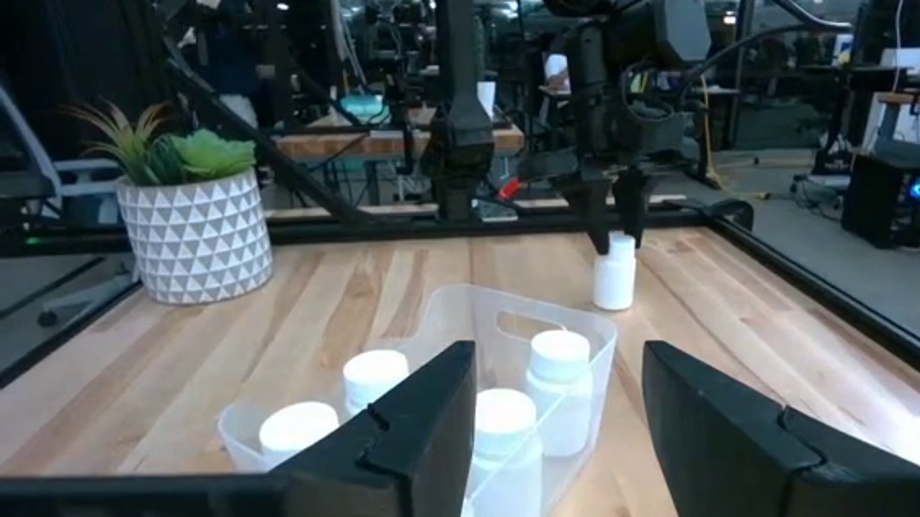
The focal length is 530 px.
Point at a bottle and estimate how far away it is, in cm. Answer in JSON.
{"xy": [615, 265], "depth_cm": 51.4}
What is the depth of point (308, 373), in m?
0.430
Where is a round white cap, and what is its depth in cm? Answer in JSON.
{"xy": [561, 349], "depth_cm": 31.6}
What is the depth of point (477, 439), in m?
0.250
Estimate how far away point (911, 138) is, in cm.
326.0
